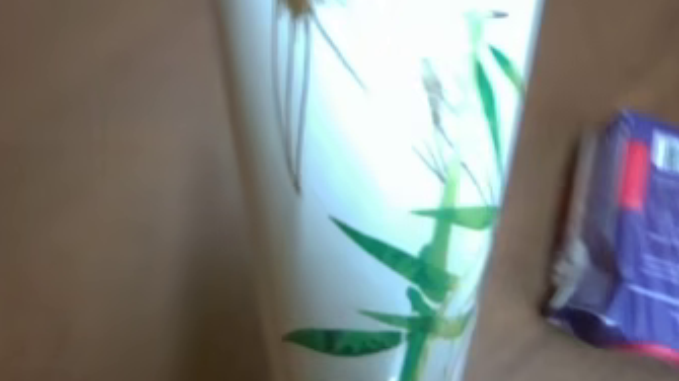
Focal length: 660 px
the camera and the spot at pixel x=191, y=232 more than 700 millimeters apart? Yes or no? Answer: No
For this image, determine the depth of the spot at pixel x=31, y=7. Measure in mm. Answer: 390 millimeters
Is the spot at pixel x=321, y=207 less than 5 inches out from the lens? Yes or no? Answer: Yes
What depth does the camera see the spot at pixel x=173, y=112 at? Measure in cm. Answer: 38.5 centimeters
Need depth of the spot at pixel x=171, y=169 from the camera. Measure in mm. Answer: 379 millimeters
